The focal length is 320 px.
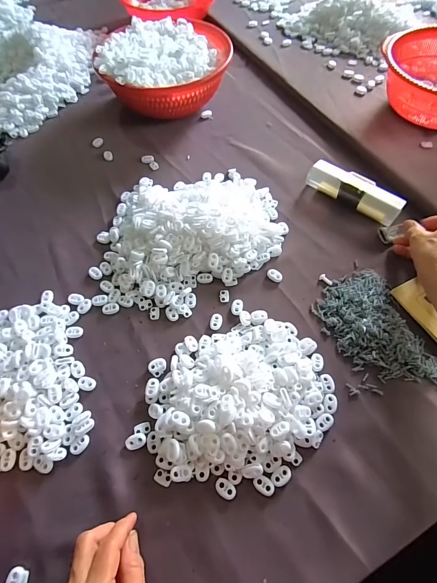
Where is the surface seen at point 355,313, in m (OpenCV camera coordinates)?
(0.179, 0.028, 0.417)

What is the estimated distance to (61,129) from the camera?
0.658 meters

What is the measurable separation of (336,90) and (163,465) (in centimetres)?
76.2

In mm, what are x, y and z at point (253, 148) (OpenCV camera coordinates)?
(67, -275, 613)

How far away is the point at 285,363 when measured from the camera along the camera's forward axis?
38.1 cm

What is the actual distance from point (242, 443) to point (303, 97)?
2.190 ft

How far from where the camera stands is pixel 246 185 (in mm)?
536

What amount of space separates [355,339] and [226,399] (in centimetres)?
18.3

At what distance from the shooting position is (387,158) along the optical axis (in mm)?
565

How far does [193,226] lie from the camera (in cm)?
45.0

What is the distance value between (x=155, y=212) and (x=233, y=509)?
389 millimetres

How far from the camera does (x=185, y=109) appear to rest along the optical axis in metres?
0.613

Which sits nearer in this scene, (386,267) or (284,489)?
(284,489)

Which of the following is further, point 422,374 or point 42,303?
point 42,303

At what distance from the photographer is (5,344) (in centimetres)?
41.1

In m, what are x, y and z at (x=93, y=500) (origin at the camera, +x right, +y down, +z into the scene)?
(-0.131, 0.220, 0.335)

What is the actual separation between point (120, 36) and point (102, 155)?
0.812ft

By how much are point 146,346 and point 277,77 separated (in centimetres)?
65.5

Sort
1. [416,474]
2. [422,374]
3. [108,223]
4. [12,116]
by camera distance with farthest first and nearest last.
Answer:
[12,116]
[108,223]
[422,374]
[416,474]

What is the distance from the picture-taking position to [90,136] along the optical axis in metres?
0.635

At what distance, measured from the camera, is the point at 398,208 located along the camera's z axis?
1.578ft

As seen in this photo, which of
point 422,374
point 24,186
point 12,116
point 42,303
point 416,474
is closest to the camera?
point 416,474

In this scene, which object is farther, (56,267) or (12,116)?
(12,116)
